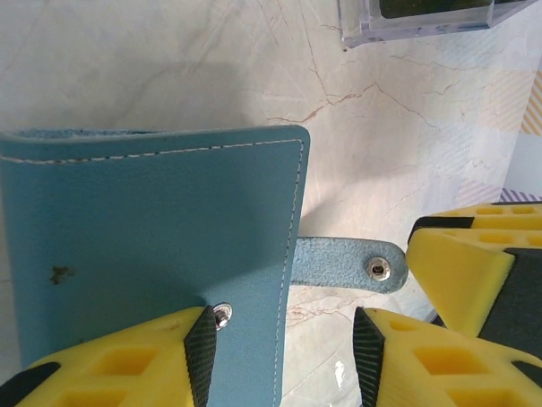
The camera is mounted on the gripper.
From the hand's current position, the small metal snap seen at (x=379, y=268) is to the right.
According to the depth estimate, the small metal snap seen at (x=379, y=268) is 13 centimeters from the camera.
